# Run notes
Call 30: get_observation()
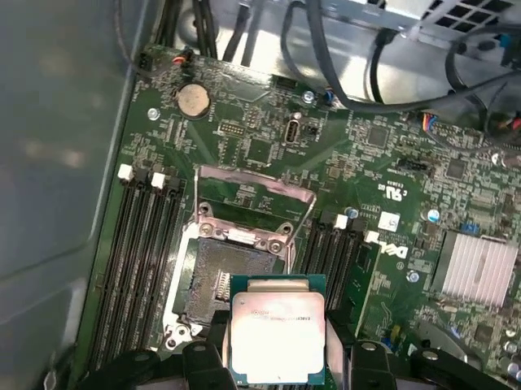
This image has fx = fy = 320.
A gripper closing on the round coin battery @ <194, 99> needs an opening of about 2.1 centimetres.
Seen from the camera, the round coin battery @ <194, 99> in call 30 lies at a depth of 20.5 centimetres.
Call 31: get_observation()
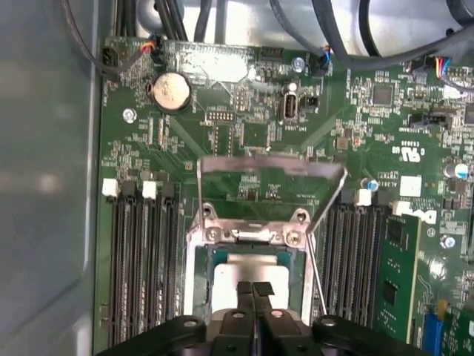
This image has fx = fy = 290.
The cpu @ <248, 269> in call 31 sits 16.3 centimetres from the camera.
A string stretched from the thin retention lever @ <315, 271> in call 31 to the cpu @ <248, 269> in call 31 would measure 4.3 centimetres.
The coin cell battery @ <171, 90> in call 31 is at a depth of 16.3 centimetres.
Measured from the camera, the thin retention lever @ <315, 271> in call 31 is 17.6 centimetres away.
